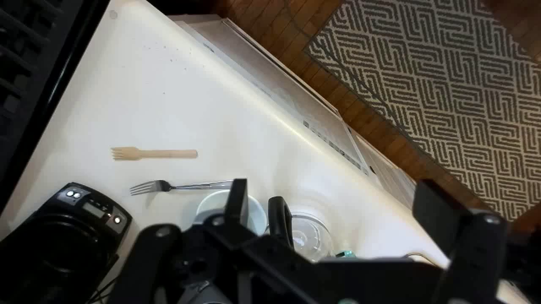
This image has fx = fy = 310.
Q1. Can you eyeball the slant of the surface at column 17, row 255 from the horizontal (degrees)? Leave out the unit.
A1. 29

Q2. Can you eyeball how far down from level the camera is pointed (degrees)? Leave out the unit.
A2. 66

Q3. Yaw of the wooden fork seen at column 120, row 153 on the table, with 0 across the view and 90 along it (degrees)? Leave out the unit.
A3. 1

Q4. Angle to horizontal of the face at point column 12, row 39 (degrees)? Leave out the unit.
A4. 12

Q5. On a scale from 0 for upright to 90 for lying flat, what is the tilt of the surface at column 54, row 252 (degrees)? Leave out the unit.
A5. 85

